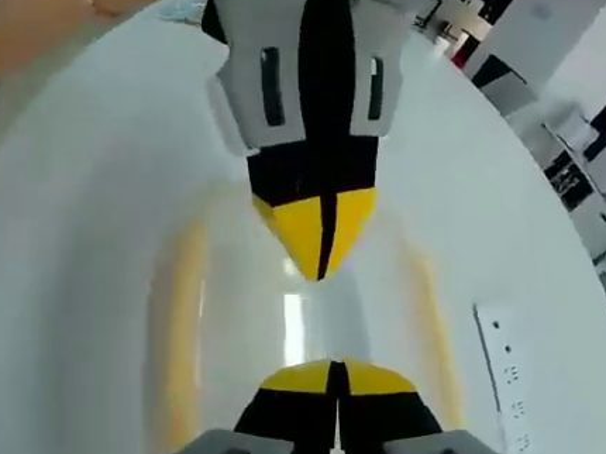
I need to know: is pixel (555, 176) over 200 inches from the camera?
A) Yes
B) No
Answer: B
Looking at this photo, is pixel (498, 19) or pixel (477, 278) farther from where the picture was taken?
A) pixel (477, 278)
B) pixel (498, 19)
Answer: B
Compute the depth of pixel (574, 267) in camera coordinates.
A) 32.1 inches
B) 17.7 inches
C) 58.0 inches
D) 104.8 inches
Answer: B
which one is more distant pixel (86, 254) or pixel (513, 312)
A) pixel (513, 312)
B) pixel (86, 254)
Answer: A
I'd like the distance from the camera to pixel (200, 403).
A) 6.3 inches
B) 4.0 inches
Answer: A
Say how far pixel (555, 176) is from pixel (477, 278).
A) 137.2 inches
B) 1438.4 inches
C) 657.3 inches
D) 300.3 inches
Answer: A
